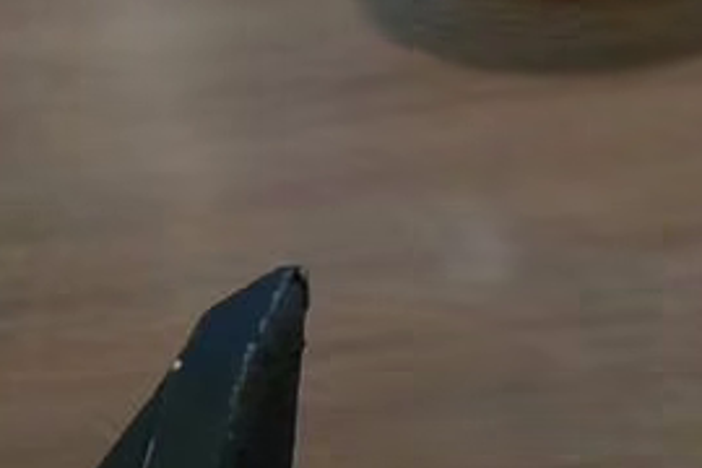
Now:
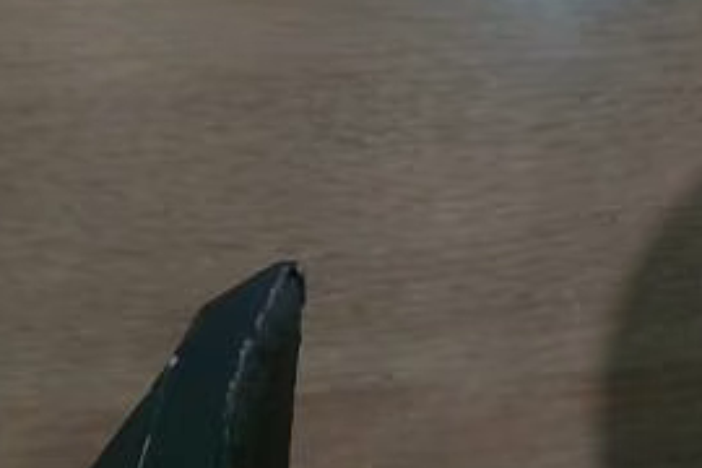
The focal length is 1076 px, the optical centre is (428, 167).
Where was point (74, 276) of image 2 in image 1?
out of view
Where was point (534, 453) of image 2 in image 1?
out of view
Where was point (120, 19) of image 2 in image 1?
out of view
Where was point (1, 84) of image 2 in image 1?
out of view
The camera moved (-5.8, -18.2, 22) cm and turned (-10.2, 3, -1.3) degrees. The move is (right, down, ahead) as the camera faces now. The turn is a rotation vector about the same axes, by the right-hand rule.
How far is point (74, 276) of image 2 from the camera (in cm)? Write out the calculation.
Match in image 1: out of view, so can't triangulate
Depth ≈ 16.6 cm
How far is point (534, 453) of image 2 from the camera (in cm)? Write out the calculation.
Match in image 1: out of view, so can't triangulate
Depth ≈ 14.3 cm
